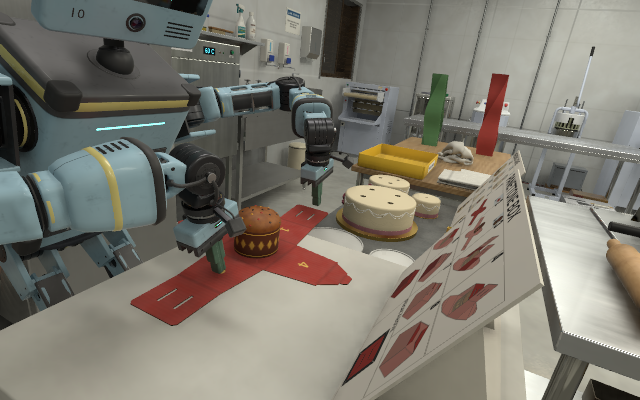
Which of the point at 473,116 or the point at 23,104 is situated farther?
the point at 473,116

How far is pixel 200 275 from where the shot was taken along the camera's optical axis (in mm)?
661

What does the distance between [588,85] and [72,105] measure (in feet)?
19.171

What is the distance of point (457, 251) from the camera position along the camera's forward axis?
495mm

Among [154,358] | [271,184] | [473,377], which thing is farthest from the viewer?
[271,184]

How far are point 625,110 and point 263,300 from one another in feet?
18.395

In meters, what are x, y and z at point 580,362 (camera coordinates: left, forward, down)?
(-0.419, 0.569, 0.262)

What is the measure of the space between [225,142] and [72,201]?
2102mm

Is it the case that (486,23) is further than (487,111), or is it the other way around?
(486,23)

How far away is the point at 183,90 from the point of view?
84.9cm

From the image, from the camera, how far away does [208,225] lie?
58.7 centimetres

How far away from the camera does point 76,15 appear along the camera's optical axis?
0.607 metres

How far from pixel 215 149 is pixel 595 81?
16.470 ft

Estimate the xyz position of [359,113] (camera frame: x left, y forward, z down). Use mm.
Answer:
(-663, 5930, -1451)

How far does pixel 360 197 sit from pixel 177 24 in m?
0.669

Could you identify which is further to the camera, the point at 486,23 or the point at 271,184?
the point at 486,23

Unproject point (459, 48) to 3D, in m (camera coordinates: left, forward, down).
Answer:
(-2.063, 5.225, -2.240)

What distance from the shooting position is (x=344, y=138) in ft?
18.509

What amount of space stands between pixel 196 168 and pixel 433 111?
2085mm

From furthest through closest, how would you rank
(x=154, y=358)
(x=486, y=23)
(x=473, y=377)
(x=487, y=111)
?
(x=486, y=23)
(x=487, y=111)
(x=154, y=358)
(x=473, y=377)

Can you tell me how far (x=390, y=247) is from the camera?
102.1cm

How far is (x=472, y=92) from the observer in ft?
17.388

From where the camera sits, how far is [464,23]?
511.5 cm
